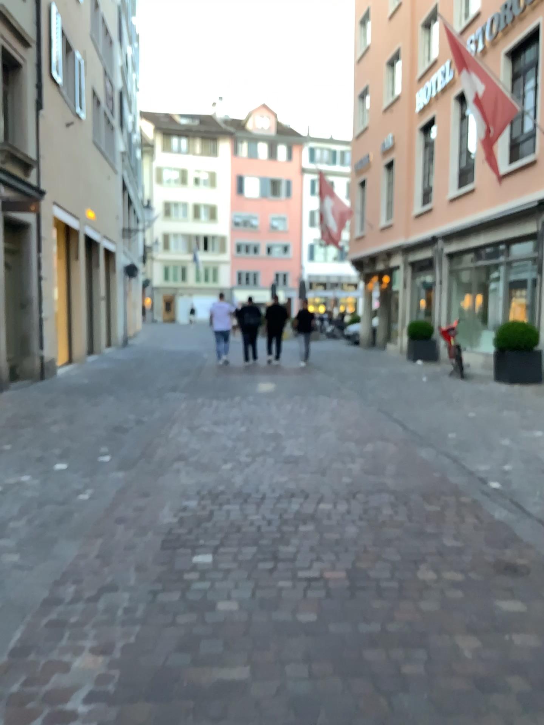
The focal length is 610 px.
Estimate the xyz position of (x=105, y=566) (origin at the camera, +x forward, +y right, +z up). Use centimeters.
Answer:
(310, -84, -108)

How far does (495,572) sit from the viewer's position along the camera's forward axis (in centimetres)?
298

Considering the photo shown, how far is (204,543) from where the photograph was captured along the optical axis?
3354mm

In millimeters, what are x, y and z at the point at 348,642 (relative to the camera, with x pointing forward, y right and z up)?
(2342, 298, -1106)

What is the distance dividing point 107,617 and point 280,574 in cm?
83

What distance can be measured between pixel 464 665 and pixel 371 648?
34 centimetres

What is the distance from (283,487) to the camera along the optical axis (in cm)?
441

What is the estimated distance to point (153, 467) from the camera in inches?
196

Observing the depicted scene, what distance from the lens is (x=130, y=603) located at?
2688 mm

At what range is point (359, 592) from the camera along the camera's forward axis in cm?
277

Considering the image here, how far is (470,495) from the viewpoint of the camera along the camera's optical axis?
4258 millimetres

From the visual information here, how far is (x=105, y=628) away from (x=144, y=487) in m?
1.99

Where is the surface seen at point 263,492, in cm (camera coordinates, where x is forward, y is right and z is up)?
(427, -5, -97)

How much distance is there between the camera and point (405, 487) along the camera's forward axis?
444 cm

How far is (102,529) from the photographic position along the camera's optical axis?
143 inches
